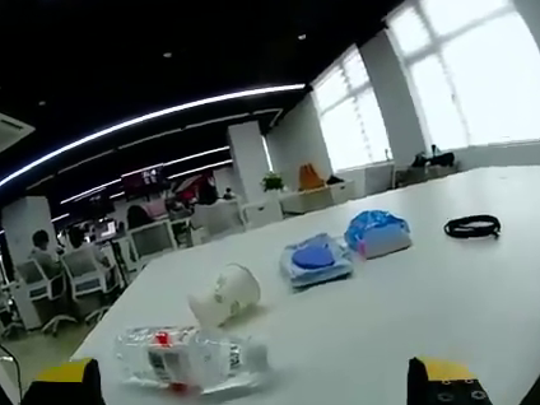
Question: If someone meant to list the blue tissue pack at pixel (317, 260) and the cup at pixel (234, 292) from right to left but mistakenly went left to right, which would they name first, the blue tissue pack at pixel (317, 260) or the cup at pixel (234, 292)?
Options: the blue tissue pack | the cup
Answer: the cup

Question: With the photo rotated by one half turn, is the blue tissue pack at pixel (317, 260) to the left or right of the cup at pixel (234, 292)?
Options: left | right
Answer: left

